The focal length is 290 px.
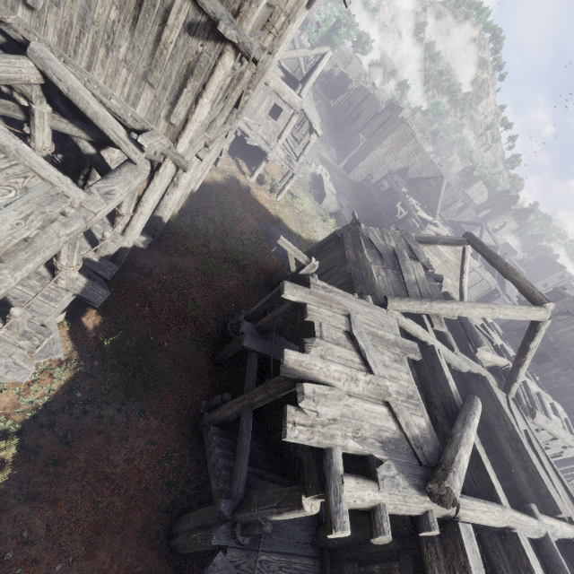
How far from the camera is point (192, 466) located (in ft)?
25.7

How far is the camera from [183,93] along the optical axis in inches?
246

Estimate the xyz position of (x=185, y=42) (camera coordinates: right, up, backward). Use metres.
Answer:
(-2.04, 4.89, -5.75)

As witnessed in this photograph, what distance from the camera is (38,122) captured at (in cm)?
658

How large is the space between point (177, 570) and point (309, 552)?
2.98 meters

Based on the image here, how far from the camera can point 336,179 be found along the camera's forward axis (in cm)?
3544

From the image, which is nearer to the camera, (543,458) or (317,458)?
(317,458)

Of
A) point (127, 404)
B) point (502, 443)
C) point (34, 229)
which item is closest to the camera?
point (34, 229)

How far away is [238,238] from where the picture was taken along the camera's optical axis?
15.3m

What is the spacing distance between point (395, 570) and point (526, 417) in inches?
413

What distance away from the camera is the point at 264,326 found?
864 cm

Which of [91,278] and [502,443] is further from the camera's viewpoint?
[502,443]

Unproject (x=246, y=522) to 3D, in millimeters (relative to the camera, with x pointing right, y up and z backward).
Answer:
(-751, -4335, -5285)

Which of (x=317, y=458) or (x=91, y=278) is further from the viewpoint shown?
(x=91, y=278)

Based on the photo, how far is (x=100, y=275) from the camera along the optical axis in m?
7.48

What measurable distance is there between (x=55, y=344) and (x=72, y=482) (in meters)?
2.92

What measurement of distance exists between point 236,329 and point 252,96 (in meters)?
9.67

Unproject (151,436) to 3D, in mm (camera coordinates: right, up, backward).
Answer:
(-3616, -3973, -7637)

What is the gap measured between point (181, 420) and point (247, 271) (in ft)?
24.7

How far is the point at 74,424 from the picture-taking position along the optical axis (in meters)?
6.76

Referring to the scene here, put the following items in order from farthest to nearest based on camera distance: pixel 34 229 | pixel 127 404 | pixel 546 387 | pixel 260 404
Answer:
pixel 546 387
pixel 127 404
pixel 260 404
pixel 34 229

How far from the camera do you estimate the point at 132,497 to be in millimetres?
6680

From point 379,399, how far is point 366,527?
2.55m
